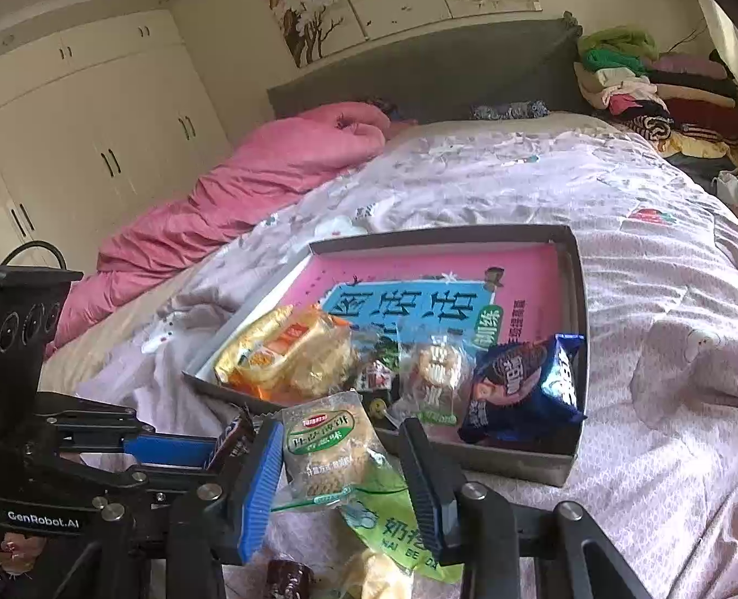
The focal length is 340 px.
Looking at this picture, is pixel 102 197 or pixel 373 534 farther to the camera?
pixel 102 197

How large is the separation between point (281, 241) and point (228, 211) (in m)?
0.30

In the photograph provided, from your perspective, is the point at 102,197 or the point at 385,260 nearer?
the point at 385,260

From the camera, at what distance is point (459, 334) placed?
0.24 metres

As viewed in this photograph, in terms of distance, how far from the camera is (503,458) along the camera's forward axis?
0.13 metres

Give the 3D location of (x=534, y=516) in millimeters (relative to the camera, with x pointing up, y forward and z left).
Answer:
(-54, 66, -45)

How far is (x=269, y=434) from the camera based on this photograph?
10.0 centimetres

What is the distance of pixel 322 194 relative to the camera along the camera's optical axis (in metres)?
0.79

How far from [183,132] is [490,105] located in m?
2.35

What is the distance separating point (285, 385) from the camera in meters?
0.23

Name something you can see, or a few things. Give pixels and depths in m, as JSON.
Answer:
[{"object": "grey headboard", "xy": [429, 68], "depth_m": 1.673}]

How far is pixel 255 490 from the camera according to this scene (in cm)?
7.3

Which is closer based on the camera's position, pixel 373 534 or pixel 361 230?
pixel 373 534

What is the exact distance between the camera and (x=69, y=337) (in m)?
0.66

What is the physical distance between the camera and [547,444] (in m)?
0.12

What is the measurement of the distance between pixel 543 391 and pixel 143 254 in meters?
0.87

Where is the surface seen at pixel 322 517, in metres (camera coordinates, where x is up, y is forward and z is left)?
(-0.119, 0.155, 0.024)

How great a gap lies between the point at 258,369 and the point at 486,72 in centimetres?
203.8
